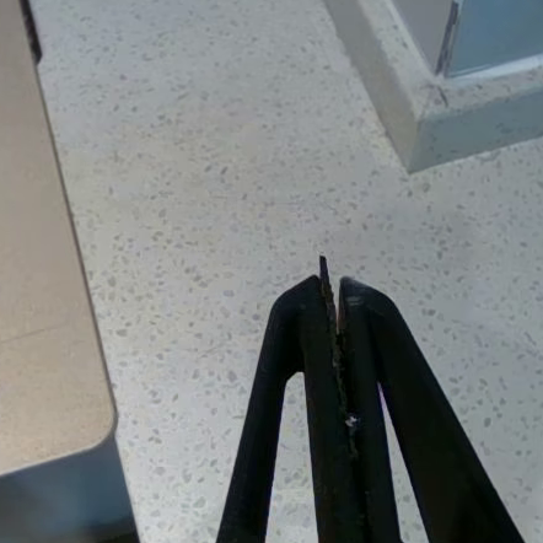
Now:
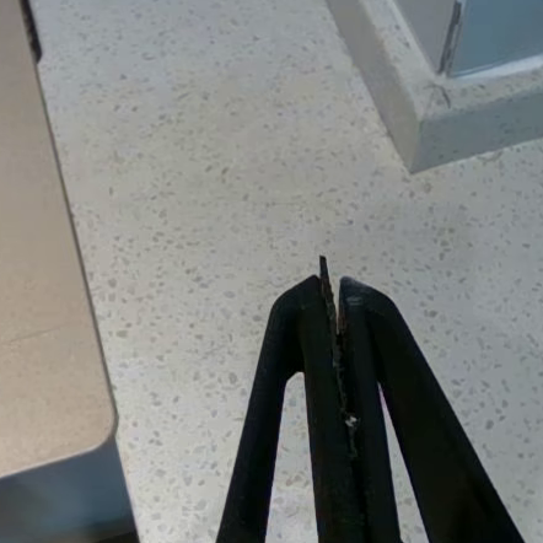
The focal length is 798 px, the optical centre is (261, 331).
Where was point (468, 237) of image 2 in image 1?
[466, 236]
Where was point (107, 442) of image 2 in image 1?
[106, 440]
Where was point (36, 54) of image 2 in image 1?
[36, 55]
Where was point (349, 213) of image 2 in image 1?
[347, 212]
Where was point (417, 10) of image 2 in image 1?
[414, 11]
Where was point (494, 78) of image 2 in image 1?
[491, 78]
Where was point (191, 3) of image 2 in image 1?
[190, 4]
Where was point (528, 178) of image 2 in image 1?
[526, 178]
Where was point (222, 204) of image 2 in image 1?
[222, 204]
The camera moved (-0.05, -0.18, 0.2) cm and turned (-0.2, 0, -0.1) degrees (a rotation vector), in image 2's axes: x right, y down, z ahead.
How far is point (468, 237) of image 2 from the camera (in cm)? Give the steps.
In image 1: (466, 236)
Lens distortion: small
Without the rotation = (466, 236) rotated by (0.2, 0, 0.1) degrees = (466, 234)
Shift in y = 234 - 237 = -3 px, too small to triangulate
Depth ≈ 37.7 cm
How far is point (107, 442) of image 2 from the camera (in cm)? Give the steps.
In image 1: (106, 440)
Lens distortion: small
Without the rotation = (106, 440) rotated by (0.2, 0, 0.1) degrees = (106, 437)
Shift in y = 437 - 442 = -5 px, too small to triangulate
Depth ≈ 33.6 cm
